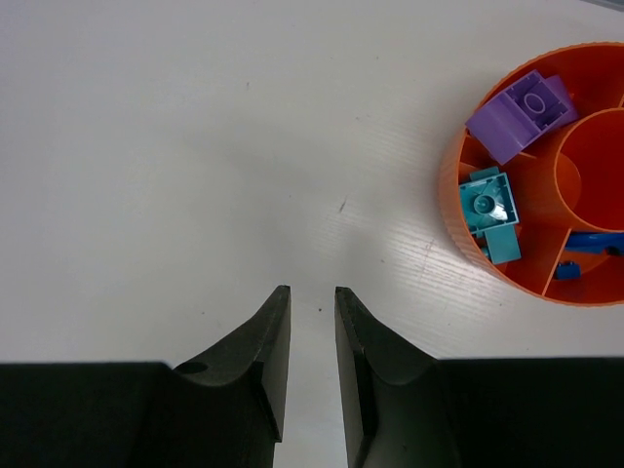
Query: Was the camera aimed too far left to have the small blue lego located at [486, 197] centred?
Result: yes
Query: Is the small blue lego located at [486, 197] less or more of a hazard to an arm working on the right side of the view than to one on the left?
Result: more
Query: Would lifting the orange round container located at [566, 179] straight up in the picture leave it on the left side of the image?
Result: no
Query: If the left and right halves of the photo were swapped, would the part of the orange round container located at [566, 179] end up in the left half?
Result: yes
